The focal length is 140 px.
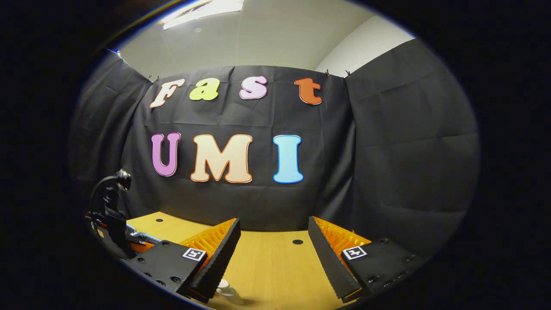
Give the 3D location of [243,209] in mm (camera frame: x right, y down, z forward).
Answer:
(-191, 347, 750)

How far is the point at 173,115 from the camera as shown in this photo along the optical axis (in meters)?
0.756

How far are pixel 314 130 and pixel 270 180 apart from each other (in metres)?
0.472

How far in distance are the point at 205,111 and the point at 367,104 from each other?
1.160 metres

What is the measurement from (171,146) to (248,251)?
2.715 feet

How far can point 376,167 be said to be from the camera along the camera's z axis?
69.2cm

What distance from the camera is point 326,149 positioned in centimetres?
86.4

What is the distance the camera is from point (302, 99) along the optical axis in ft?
3.005

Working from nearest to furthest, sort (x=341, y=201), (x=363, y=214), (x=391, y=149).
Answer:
(x=391, y=149) < (x=363, y=214) < (x=341, y=201)

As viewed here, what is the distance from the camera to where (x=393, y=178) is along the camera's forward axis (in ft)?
1.844

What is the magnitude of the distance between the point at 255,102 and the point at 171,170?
765 millimetres

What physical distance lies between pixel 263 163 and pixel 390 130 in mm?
832

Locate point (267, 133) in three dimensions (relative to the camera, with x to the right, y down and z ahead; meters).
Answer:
(-0.054, -0.175, 0.847)

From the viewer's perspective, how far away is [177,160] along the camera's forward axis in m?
0.715

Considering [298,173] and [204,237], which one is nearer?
[204,237]

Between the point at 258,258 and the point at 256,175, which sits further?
the point at 256,175

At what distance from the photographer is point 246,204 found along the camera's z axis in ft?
2.485

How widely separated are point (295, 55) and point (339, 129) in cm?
207.8

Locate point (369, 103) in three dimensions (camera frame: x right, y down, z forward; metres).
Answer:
(0.687, -0.453, 0.756)

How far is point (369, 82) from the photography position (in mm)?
729

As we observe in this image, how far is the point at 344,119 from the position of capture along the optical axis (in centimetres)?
91.0

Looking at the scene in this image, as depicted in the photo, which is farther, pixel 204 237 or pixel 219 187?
pixel 219 187

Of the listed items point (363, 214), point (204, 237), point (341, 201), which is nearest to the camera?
point (204, 237)
